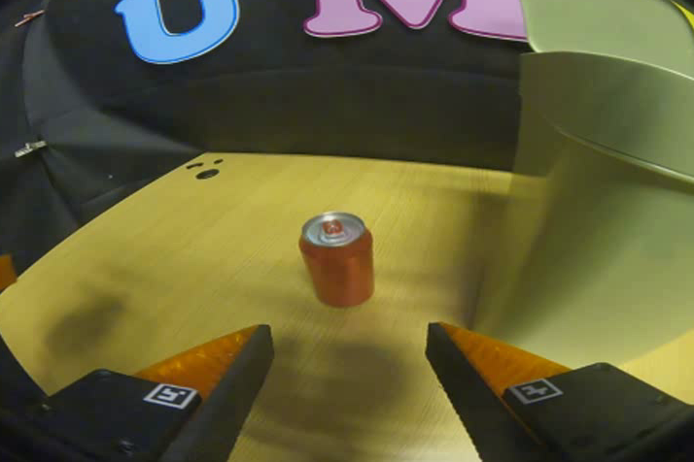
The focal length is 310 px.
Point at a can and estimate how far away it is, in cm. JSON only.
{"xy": [337, 242], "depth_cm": 27.6}
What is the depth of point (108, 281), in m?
0.406
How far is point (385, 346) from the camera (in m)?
0.292
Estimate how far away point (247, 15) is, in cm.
39.3
